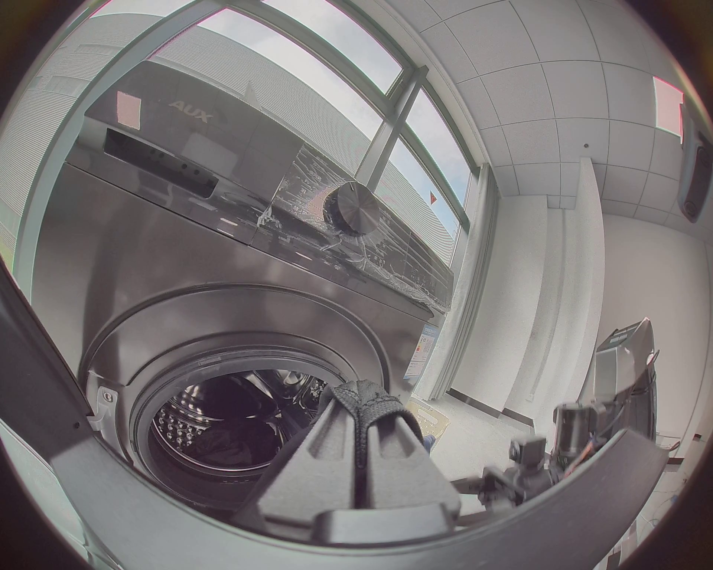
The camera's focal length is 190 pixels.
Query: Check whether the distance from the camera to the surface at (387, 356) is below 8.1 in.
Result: no
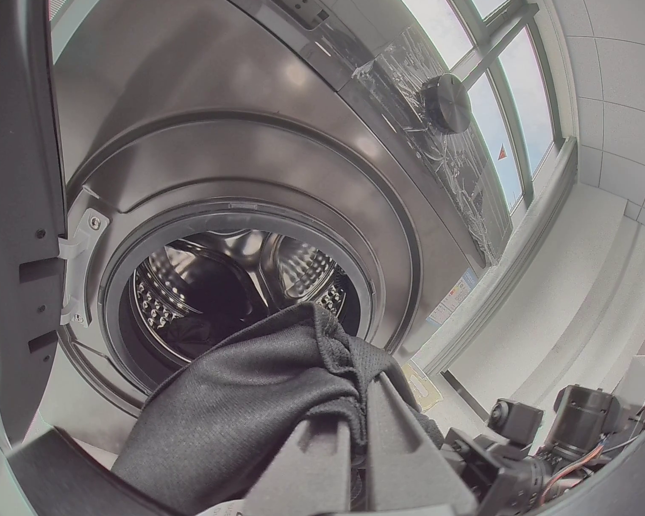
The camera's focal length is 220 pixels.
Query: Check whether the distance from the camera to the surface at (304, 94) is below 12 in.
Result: yes
